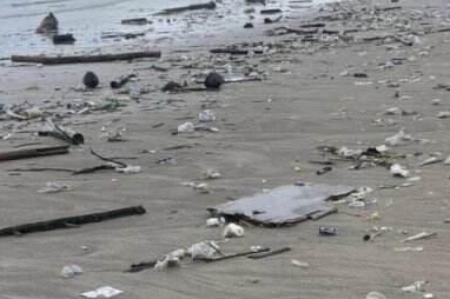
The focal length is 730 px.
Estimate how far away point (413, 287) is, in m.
3.86
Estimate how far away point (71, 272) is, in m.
4.25
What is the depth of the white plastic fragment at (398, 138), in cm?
724.2
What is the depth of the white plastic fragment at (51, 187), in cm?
607.8
